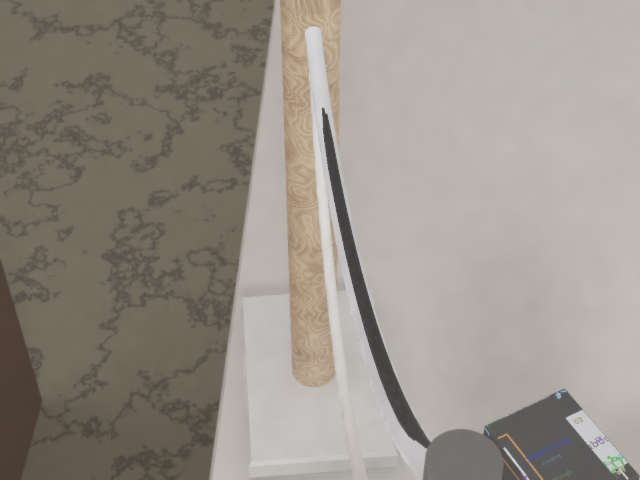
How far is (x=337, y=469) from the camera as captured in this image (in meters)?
0.64

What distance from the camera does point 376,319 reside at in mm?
330

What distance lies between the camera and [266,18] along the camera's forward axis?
2234 millimetres

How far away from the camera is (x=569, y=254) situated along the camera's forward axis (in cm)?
76.4

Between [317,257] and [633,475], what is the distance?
218 mm

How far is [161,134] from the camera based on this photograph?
1983mm

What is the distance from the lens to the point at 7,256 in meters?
1.77

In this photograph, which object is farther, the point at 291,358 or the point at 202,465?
the point at 202,465

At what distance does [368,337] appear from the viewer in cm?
31.1

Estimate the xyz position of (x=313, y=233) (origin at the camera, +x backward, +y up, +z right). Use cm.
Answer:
(-57.4, 0.3, -0.3)

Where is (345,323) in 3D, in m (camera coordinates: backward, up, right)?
(-0.699, -0.052, 0.016)

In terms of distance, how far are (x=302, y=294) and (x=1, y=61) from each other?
167.9 centimetres

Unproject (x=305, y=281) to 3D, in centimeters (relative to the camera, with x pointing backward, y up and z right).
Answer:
(-60.0, -2.2, -0.8)

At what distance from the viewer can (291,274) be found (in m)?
0.61

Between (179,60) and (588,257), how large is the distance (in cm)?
148.8

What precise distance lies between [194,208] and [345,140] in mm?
1028

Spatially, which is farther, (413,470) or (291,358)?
(291,358)

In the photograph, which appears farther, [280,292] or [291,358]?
[280,292]

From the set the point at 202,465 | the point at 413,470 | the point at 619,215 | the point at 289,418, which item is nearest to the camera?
the point at 413,470

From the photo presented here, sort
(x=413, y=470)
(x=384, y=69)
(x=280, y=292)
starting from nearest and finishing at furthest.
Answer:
(x=413, y=470)
(x=280, y=292)
(x=384, y=69)

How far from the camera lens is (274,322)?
700mm

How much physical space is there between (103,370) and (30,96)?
0.67 metres

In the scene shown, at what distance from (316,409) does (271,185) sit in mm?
213
